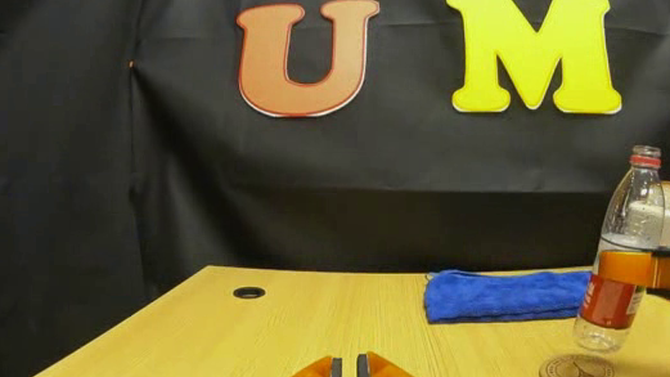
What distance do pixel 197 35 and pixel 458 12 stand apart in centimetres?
55.3

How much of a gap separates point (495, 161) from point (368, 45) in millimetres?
346

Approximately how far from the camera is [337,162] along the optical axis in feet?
2.444

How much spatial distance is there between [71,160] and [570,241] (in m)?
0.976

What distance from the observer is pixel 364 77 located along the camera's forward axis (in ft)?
2.443

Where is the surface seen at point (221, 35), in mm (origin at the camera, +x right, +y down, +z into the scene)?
(-250, -376, 805)

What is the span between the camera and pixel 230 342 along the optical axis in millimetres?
441

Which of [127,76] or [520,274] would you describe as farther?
[127,76]

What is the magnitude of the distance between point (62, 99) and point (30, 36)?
0.541 ft

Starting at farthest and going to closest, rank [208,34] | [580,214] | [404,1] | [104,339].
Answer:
1. [208,34]
2. [404,1]
3. [580,214]
4. [104,339]

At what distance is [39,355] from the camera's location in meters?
0.562

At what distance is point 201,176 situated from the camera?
0.812 meters

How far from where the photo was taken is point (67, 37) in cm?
63.4

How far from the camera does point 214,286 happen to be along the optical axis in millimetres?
644

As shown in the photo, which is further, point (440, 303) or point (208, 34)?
point (208, 34)

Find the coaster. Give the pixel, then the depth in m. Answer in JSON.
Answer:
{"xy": [576, 373], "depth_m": 0.332}

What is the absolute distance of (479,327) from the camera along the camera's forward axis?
19.25 inches

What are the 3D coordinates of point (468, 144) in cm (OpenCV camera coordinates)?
(24.0, -9.0, 70.0)
